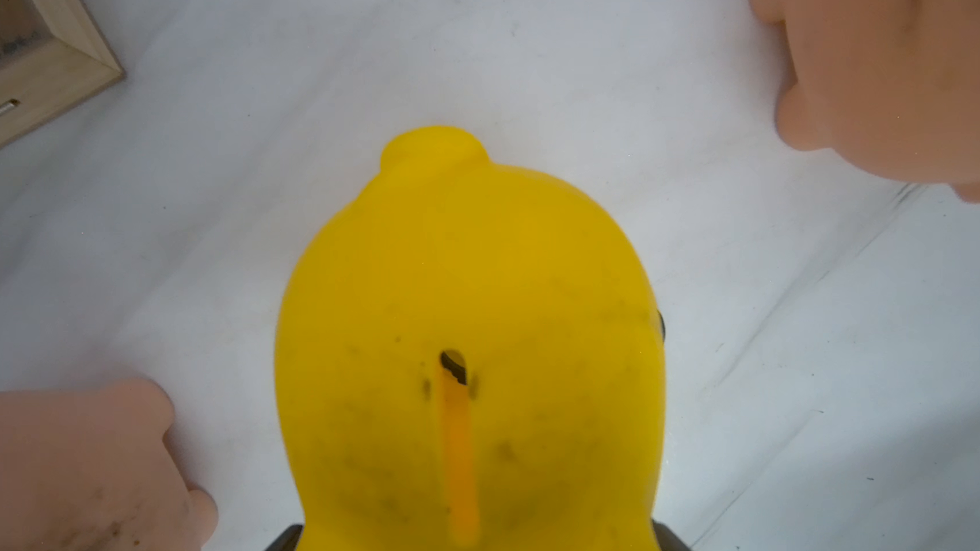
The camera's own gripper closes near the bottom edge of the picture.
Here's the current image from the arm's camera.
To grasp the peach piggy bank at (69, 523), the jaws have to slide left.
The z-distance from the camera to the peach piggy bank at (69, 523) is 10.7 cm.
